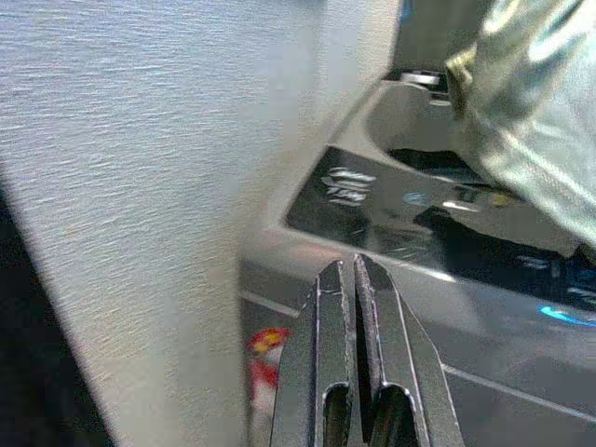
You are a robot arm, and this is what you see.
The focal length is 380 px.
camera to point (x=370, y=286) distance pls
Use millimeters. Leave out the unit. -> 88
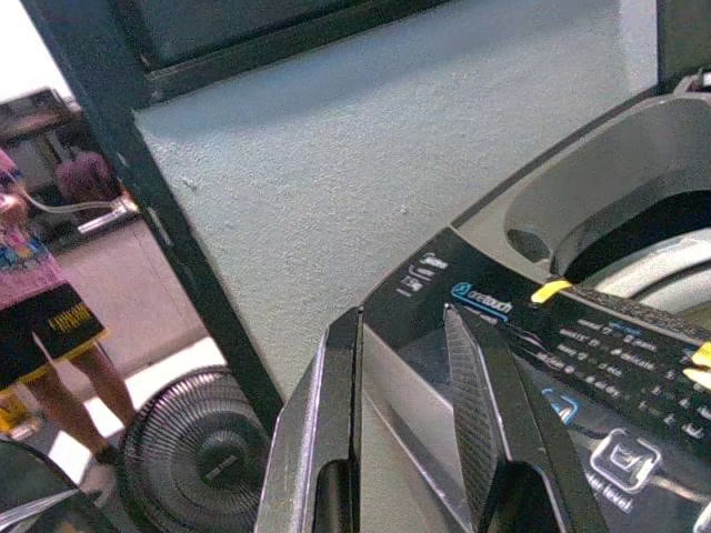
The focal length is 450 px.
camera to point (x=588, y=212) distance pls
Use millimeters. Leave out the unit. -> 484
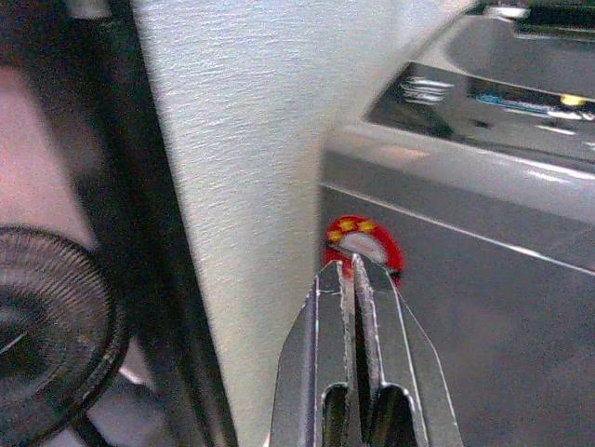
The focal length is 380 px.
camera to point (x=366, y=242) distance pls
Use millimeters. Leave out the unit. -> 357
